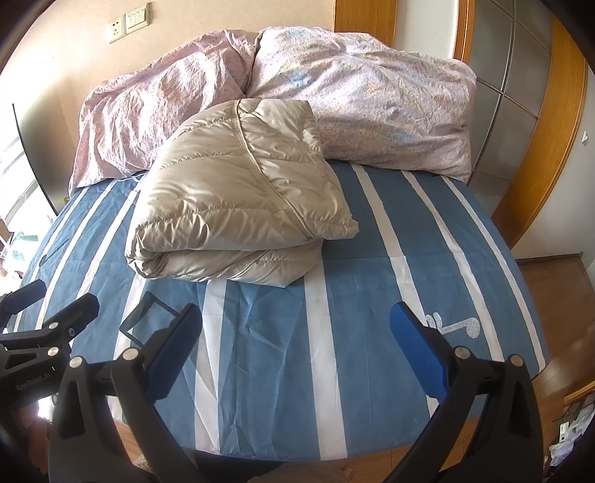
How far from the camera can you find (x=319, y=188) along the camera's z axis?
266mm

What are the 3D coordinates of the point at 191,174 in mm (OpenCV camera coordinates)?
(-118, -77, 229)

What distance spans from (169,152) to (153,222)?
4.99 inches

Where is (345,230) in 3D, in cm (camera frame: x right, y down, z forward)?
(5.8, -1.4, 26.6)

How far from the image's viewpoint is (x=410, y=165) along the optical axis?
0.484 metres

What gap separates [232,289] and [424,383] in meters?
0.256

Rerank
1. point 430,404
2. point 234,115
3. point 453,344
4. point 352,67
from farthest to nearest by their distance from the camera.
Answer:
point 352,67, point 234,115, point 453,344, point 430,404

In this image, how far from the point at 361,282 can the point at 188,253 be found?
8.72 inches

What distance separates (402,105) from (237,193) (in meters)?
0.413

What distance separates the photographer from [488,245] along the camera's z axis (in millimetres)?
346

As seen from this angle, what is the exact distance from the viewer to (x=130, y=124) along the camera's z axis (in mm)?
393

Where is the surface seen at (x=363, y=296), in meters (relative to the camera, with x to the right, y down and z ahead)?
(0.087, 0.070, 0.281)

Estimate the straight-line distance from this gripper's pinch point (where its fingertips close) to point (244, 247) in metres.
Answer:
0.124

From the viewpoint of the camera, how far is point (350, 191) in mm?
428

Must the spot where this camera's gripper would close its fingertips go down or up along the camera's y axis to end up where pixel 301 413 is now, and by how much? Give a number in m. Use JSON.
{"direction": "down", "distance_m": 0.141}

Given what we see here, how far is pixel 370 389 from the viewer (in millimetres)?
203

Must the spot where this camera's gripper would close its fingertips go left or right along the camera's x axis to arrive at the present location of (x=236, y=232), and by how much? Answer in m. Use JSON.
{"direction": "left", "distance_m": 0.061}

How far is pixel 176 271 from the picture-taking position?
0.244 meters

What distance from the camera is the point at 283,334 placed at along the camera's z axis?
24.7 cm

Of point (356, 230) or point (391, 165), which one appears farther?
point (391, 165)

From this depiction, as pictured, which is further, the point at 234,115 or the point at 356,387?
the point at 234,115

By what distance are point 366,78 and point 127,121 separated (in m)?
0.569

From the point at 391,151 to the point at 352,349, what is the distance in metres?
0.419

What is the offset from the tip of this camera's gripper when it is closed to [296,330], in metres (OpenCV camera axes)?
(-0.002, 0.065, 0.122)

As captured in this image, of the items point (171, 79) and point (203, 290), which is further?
point (171, 79)

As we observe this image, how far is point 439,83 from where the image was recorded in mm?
368

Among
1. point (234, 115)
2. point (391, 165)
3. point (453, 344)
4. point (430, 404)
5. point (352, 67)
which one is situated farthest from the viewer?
point (391, 165)
